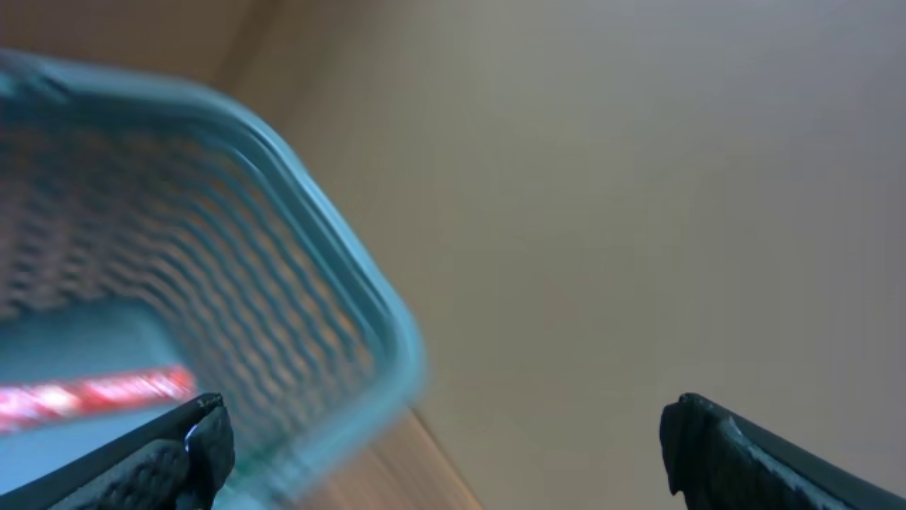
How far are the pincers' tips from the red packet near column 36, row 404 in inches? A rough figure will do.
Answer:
18 inches
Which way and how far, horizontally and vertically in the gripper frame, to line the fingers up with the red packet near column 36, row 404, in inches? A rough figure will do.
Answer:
left 13 inches / down 8 inches
